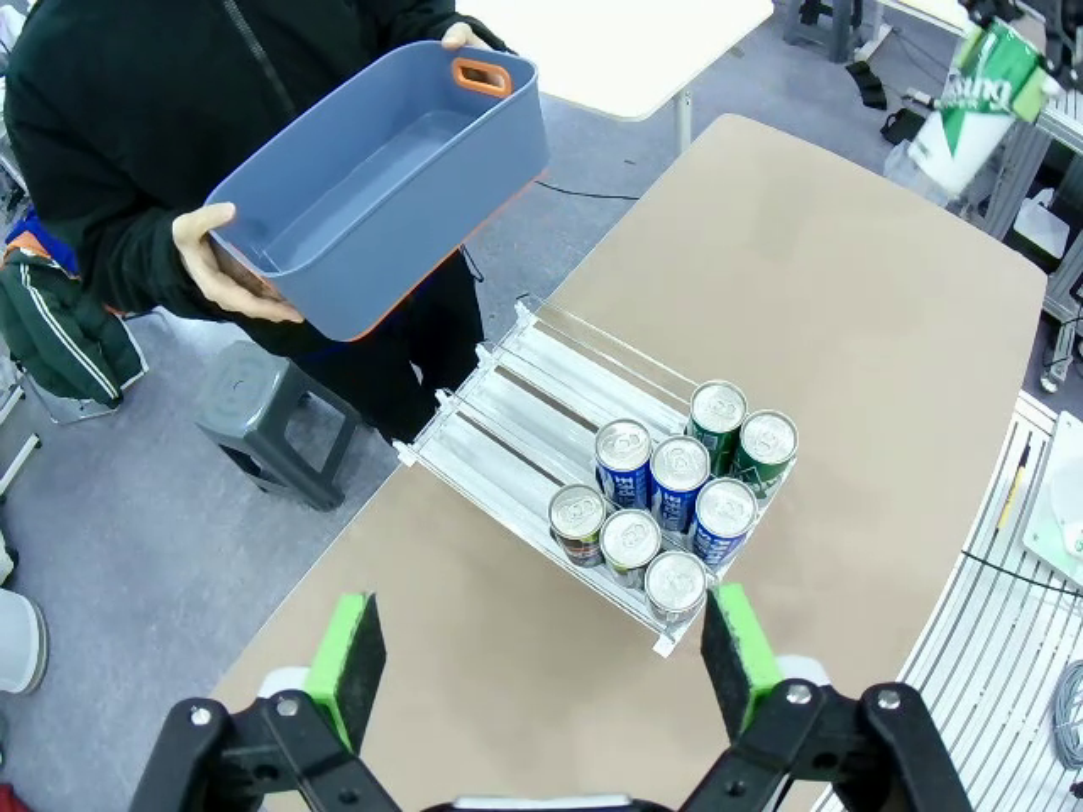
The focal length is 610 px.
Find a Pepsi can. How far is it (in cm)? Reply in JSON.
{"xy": [621, 444], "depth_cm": 52.8}
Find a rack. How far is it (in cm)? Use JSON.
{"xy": [510, 438], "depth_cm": 69.7}
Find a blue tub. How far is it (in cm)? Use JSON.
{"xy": [408, 181], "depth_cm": 43.6}
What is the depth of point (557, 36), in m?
1.10
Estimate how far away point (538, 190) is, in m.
2.19
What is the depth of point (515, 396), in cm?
72.2
